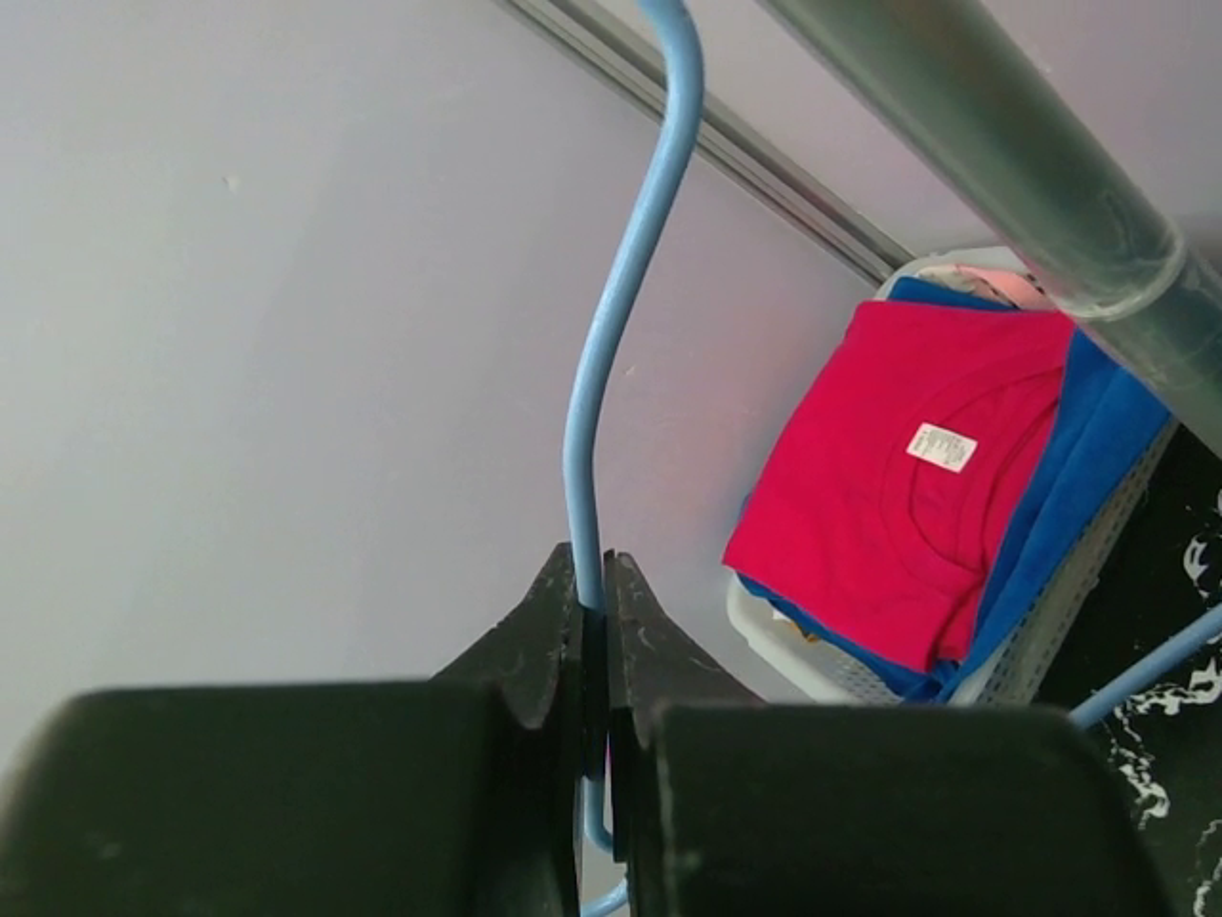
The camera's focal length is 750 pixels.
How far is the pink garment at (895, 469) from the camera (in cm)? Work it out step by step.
Physical span ≈ 25.2 cm
Endpoints: (835, 632), (956, 310)
Apparent span = sqrt((956 - 835)^2 + (632 - 310)^2) = 344 px
Distance from the camera = focal length * physical span / apparent span = 750 * 25.2 / 344 = 54.9 cm
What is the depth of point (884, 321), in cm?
58.1
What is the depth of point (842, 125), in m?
0.518
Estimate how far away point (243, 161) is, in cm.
47.5
